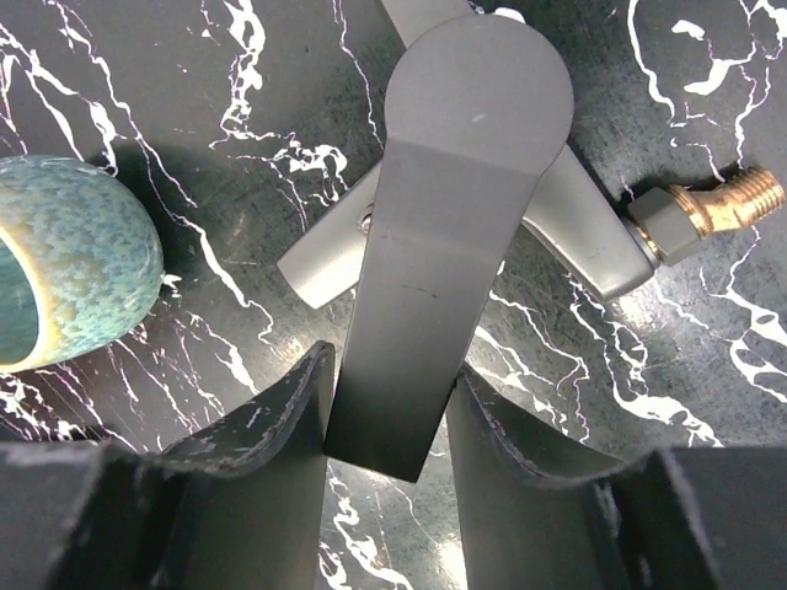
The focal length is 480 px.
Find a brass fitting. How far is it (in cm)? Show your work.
Position in the image: (753, 196)
Endpoints: (724, 184), (735, 229)
Apparent span = sqrt((735 - 724)**2 + (229 - 184)**2) = 46 px
Real span ~ 1.9 cm
Depth = focal length * real span / apparent span = 480 * 1.9 / 46 = 19.8 cm
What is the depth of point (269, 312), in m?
0.284
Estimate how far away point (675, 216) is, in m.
0.180
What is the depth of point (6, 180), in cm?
21.4
